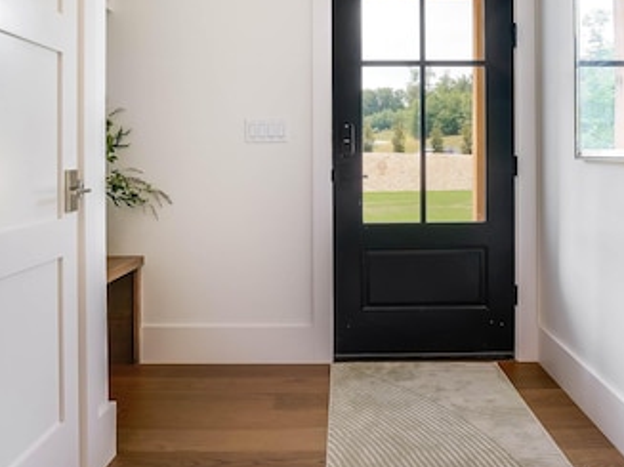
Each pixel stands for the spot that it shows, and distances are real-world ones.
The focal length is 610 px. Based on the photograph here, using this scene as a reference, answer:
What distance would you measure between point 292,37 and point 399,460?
180cm

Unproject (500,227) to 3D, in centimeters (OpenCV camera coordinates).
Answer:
(87, -3, 276)

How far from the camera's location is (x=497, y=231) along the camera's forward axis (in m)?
2.76

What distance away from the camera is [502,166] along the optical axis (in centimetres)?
273

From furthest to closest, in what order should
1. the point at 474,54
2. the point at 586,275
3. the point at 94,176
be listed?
the point at 474,54, the point at 586,275, the point at 94,176

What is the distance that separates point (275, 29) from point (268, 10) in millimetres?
93

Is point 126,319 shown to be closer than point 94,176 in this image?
No

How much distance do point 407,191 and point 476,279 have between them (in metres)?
0.52

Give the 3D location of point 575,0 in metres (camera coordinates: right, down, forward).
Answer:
(0.97, -0.85, 2.09)

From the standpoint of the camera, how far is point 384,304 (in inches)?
112

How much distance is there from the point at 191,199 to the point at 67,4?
1.29 m

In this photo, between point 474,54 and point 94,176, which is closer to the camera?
point 94,176

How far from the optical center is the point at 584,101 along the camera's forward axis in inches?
81.5

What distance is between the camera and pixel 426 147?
2734 millimetres

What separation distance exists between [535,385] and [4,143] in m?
2.10

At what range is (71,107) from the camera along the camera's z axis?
1.67m

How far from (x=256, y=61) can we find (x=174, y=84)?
386 millimetres

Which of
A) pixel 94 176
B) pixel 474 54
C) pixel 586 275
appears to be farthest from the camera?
pixel 474 54

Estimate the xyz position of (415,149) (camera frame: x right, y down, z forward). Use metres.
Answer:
(0.47, -0.39, 2.73)

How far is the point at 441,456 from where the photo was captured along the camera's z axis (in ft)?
6.36

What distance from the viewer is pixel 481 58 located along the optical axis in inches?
105

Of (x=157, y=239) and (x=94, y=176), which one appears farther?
(x=157, y=239)

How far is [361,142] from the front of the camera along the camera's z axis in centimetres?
275
